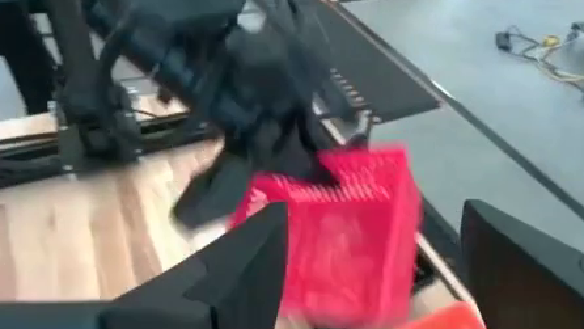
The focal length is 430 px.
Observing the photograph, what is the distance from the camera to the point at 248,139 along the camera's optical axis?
0.912 feet

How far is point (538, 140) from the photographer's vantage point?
2185 mm

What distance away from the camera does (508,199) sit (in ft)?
6.11

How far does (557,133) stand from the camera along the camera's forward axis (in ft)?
7.35

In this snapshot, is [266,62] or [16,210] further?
[16,210]

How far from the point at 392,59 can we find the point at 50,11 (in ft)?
8.18

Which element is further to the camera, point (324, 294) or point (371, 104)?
point (371, 104)

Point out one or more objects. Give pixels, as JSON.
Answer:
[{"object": "red basket", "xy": [343, 230]}]

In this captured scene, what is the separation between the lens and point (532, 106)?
95.64 inches

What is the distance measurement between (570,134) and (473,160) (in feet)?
2.31

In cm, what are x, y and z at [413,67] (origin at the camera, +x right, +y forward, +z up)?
(79.9, 269.4, 63.7)

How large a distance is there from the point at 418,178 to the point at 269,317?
1956mm

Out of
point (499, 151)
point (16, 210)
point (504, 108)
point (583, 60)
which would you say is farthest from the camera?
point (583, 60)

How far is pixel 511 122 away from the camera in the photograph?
7.542 feet

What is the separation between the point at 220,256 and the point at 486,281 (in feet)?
0.19

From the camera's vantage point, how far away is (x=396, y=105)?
2374 millimetres

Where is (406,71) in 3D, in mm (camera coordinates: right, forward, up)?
(746, 2661, 603)

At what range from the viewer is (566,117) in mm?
2360
